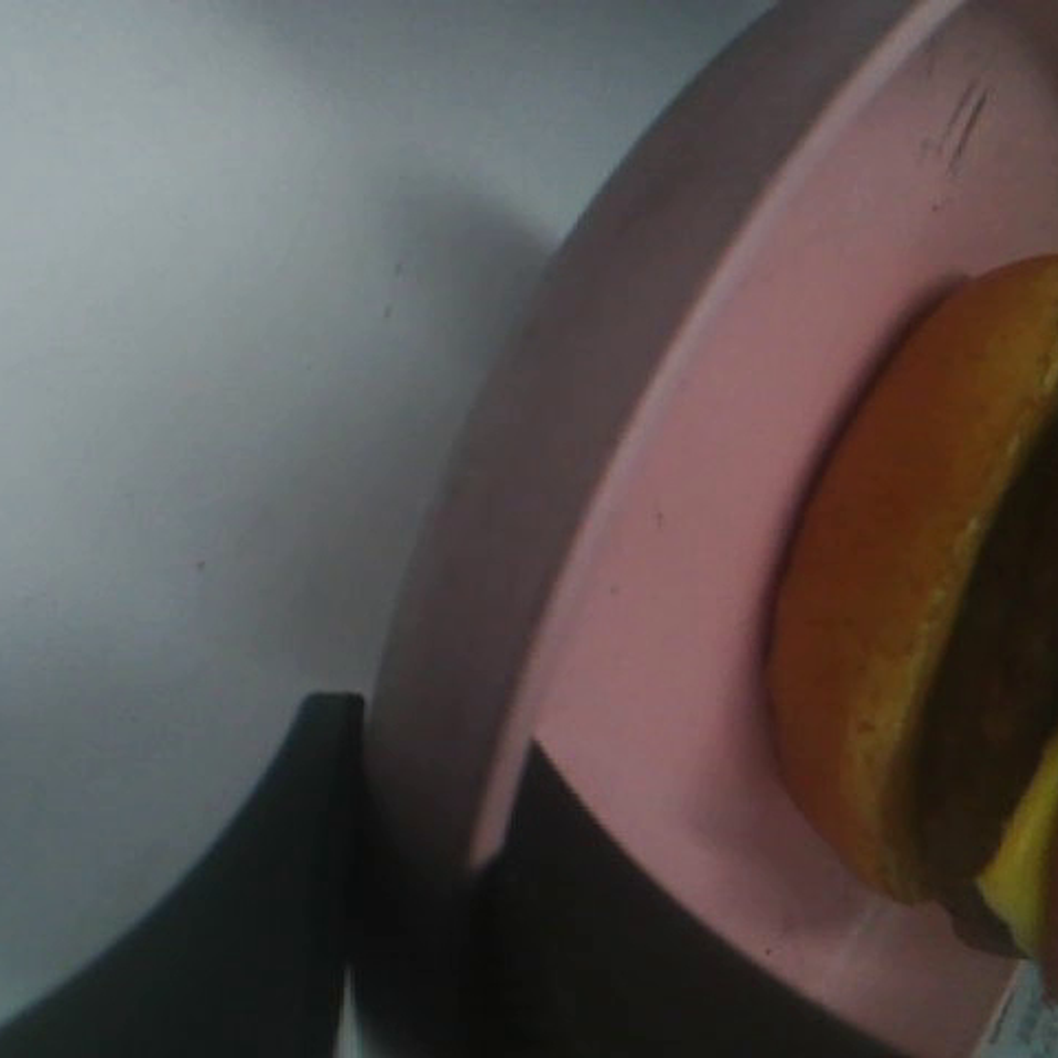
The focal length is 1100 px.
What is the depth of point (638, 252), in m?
0.082
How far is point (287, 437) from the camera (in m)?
0.237
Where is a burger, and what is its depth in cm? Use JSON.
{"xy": [926, 598], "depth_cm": 12.9}
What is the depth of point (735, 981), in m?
0.067
